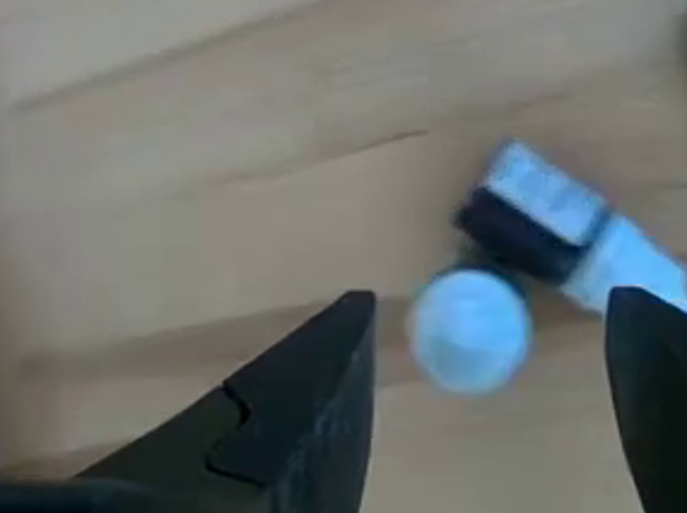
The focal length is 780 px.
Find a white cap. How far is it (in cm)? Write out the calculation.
Location: (468, 321)
Edges: (470, 268), (470, 393)
Span in pixels = 393 − 268 = 125 px
True span ≈ 1.9 cm
Distance from the camera = focal length × true span / span in pixels = 780 × 1.9 / 125 = 11.9 cm
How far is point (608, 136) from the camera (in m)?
0.147
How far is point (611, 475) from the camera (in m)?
0.151
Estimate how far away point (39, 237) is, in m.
0.165
